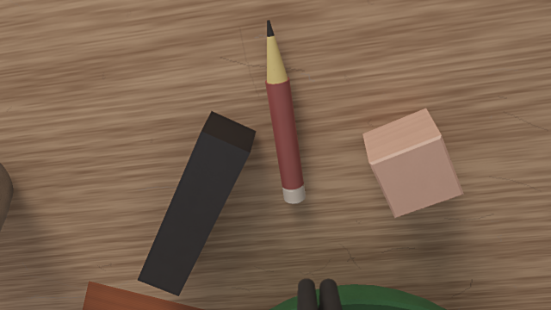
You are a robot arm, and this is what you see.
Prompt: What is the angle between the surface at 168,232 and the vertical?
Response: 90°

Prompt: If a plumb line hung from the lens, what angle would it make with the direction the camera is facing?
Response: 28°

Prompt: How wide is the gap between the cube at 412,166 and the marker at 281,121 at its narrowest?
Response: 3.1 centimeters

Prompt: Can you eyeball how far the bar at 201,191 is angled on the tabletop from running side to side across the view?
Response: 65°

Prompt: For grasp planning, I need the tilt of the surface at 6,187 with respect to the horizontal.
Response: 70°

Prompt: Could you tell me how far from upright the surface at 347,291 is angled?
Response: 28°

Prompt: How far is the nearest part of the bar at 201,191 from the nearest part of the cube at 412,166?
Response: 5.2 centimeters

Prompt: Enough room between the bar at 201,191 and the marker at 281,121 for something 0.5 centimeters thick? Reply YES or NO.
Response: YES

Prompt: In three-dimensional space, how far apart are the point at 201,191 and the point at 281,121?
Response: 5.1 centimeters

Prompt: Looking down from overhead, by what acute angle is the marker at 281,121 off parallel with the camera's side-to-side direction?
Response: 82°

